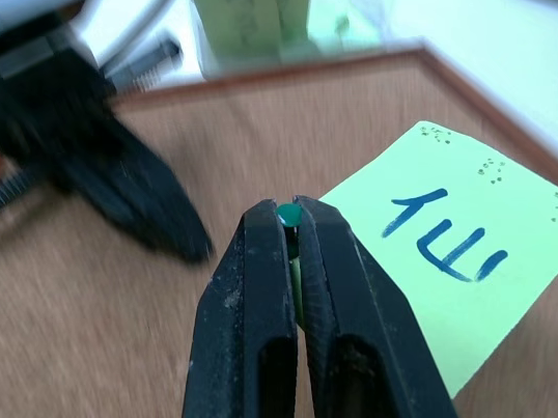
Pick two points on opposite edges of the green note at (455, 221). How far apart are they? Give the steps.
True span ~ 7.3 cm
Opposite edges: (395, 143), (525, 311)
Span in pixels = sqrt((525 - 395)**2 + (311 - 143)**2) = 212 px
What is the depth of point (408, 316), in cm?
6.3
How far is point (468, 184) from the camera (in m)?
0.137
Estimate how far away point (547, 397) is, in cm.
12.9
